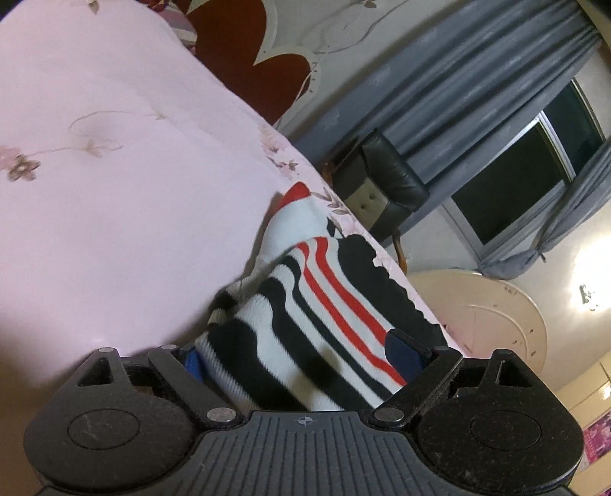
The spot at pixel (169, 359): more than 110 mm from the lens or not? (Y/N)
N
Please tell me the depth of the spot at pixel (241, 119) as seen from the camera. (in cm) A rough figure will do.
roughly 35 cm
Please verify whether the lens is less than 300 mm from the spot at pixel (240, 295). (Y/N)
Y
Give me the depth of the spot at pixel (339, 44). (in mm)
roughly 1219 mm
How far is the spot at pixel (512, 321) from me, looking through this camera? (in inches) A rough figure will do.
roughly 65 in
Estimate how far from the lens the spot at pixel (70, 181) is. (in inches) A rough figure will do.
roughly 4 in
